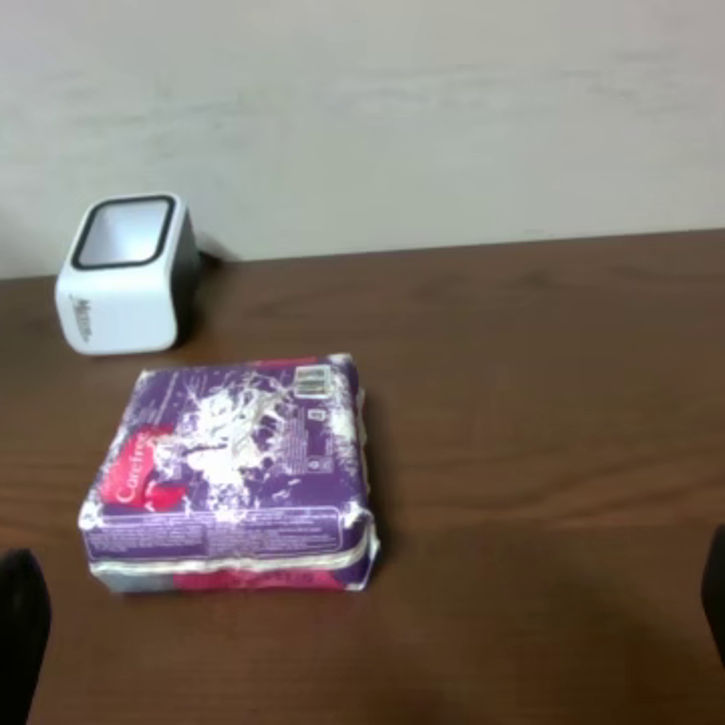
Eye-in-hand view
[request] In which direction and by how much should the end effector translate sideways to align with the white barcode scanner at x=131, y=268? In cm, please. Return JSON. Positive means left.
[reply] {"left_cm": 16.7}
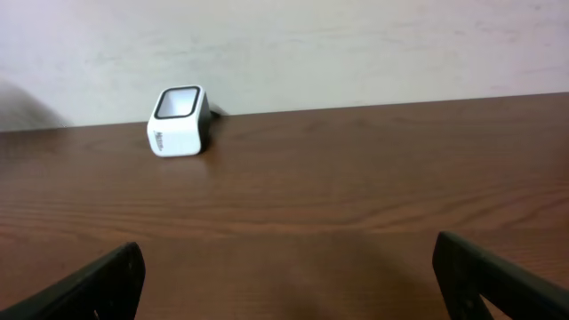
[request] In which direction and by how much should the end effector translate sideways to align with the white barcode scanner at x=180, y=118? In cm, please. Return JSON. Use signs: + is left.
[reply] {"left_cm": 16.7}
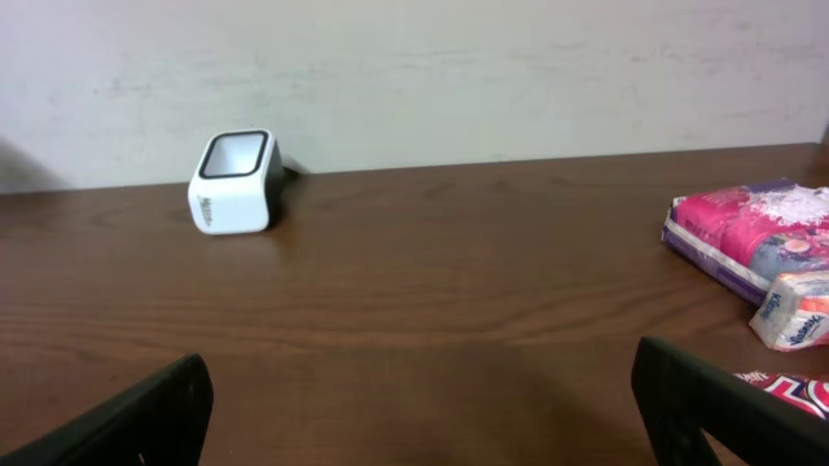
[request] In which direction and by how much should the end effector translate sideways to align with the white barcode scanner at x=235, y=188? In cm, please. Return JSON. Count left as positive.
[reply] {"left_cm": 19.5}
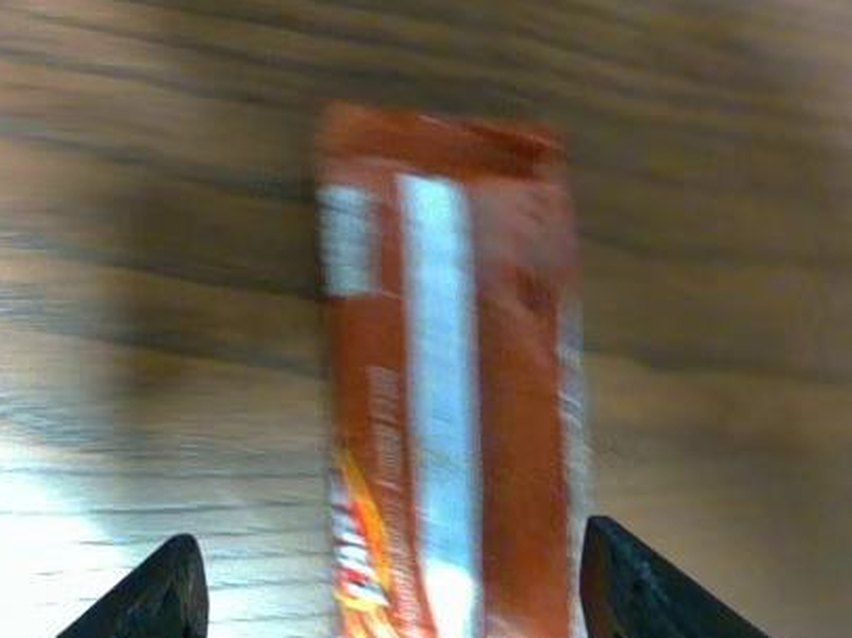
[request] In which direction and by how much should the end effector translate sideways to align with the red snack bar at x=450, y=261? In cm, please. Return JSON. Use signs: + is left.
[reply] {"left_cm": -1.4}
